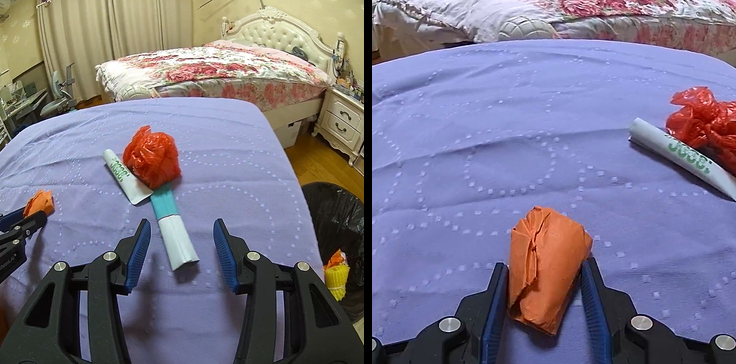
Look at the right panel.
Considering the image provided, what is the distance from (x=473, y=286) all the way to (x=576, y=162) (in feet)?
0.326

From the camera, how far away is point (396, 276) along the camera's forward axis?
122mm

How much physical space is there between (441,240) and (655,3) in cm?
86.3

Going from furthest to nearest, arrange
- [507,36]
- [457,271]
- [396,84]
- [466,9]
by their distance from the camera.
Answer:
[466,9] → [507,36] → [396,84] → [457,271]

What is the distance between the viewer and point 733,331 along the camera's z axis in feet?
0.339

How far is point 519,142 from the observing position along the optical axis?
19.3cm

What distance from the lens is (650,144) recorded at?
0.184m

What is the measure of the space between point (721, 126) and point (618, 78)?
0.428ft

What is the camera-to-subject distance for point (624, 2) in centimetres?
60.4

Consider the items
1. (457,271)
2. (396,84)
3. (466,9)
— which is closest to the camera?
(457,271)

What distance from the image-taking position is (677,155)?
0.174 m

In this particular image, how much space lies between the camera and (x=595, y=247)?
5.42 inches

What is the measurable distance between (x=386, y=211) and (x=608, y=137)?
15.7 centimetres

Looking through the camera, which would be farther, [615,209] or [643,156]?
[643,156]

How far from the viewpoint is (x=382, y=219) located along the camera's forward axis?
0.145 metres

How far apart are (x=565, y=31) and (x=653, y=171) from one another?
0.426 metres

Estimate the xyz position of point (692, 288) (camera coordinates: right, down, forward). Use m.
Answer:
(0.069, 0.051, 0.121)

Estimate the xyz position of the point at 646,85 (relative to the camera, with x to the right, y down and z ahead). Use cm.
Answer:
(9.2, -9.7, 26.0)

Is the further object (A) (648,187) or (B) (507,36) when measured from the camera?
(B) (507,36)

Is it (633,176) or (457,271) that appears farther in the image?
(633,176)

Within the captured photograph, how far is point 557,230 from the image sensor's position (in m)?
0.121

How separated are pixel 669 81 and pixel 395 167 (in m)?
0.269

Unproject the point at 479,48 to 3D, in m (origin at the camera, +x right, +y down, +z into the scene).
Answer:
(-0.091, -0.169, 0.318)
